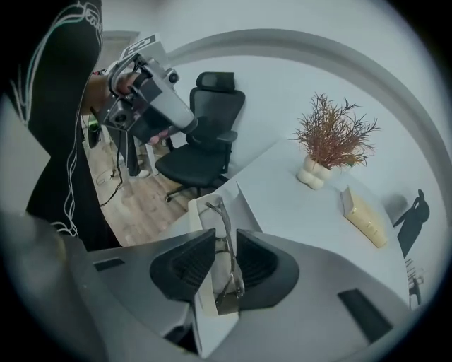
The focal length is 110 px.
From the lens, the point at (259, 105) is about 0.729 m away.
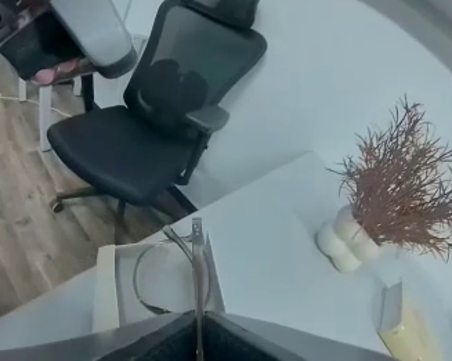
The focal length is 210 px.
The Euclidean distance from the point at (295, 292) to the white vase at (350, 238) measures 0.134 m.
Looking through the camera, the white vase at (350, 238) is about 0.301 m away.
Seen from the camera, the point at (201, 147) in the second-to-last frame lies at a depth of 1.050 m.
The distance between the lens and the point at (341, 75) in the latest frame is 0.721 m.
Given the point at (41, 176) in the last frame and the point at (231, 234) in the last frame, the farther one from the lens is the point at (41, 176) in the last frame.
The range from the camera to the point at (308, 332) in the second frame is 0.205 m.
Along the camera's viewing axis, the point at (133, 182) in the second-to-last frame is 1.179 m out.
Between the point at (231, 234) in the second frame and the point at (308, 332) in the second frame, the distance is 0.157 m.
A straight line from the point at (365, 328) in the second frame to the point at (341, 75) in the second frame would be 0.806 m long.
